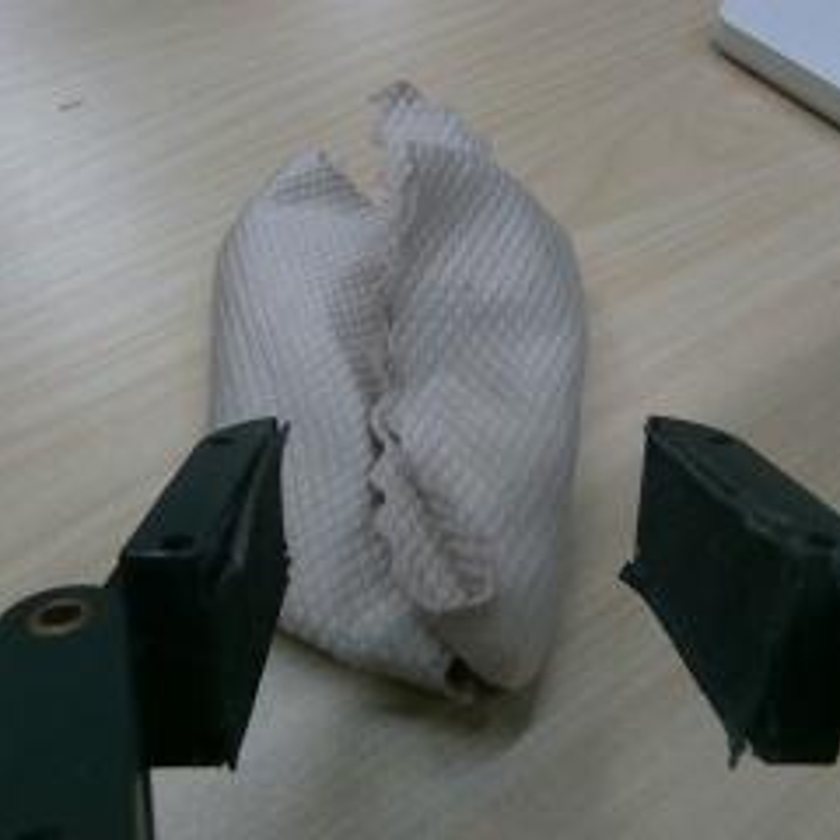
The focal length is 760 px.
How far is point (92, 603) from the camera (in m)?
0.068
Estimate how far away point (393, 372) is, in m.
0.152
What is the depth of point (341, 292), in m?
0.175
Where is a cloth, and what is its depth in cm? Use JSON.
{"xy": [432, 421], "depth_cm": 14.4}
